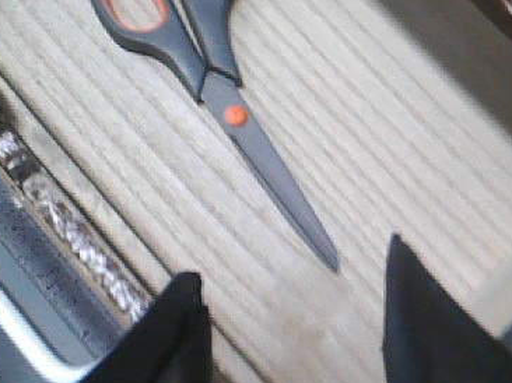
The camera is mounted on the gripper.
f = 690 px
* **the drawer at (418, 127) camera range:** 30.8 cm
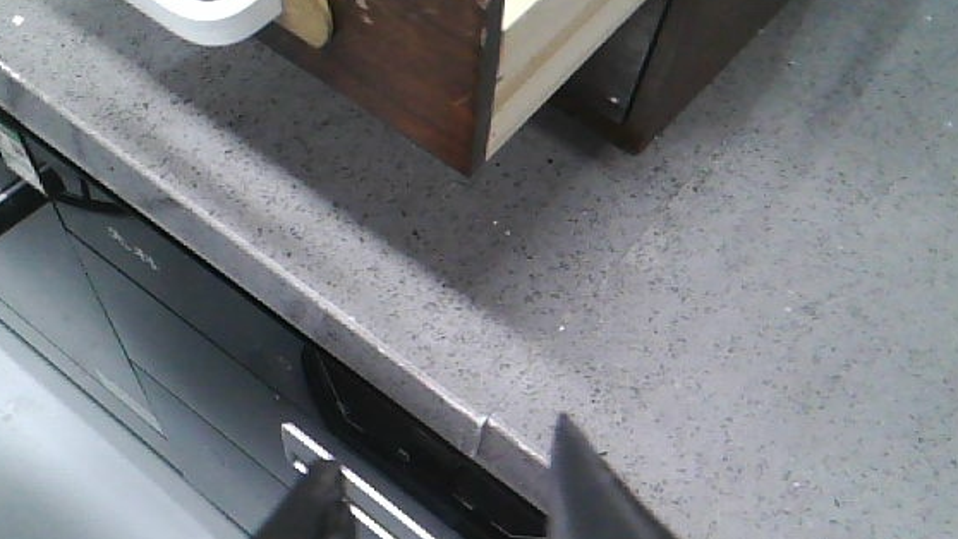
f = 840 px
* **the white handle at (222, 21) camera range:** 26.6 cm
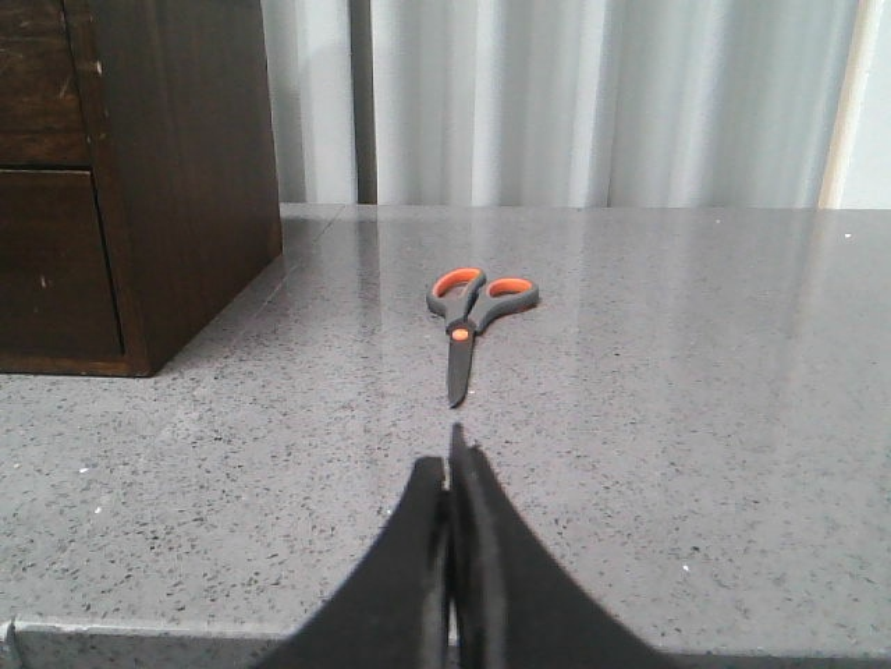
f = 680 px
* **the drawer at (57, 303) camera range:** 36.3 cm
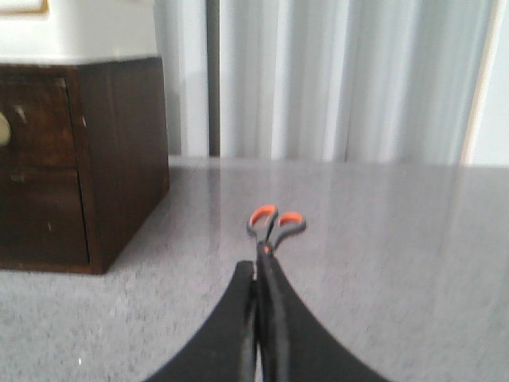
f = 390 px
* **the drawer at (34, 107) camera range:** 35.4 cm
